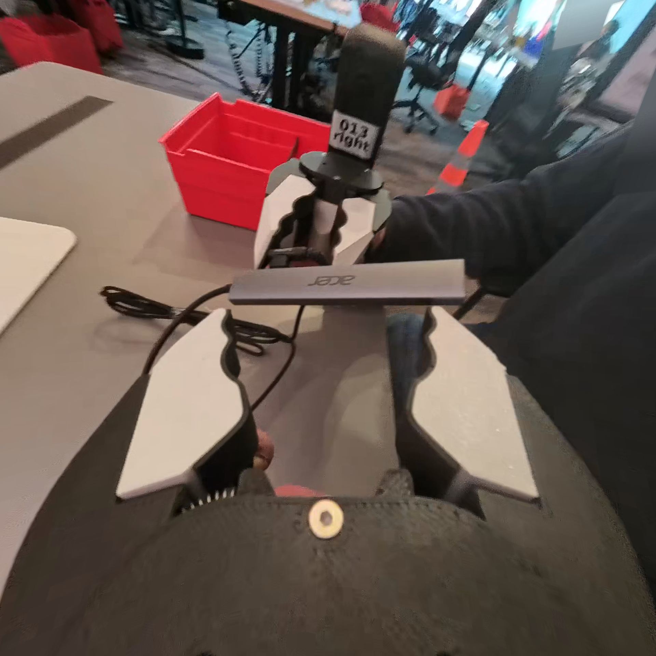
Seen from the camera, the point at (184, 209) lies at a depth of 0.430 m.
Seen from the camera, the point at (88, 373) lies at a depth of 0.265 m.
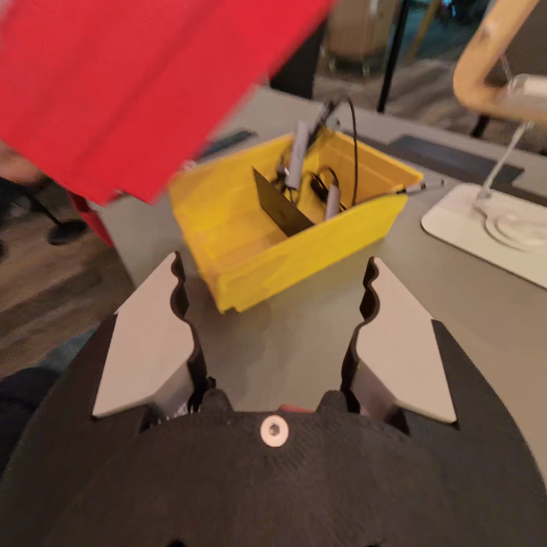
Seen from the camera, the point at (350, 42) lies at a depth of 2.937 m.
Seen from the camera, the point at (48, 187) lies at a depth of 1.996 m.
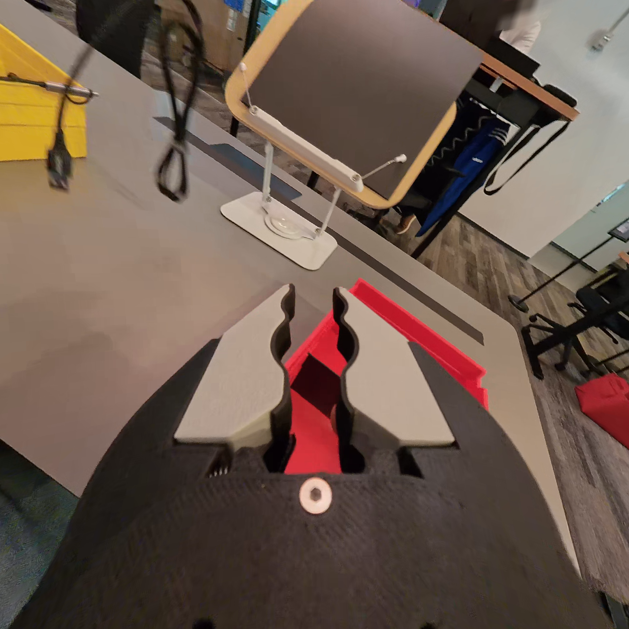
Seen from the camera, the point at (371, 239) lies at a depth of 0.715 m.
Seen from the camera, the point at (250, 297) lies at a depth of 0.406 m.
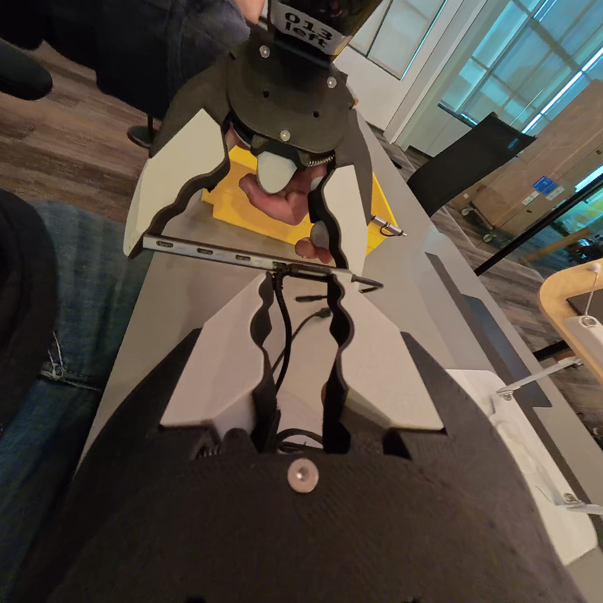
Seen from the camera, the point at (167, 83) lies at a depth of 0.215 m.
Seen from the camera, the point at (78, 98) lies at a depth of 1.597 m.
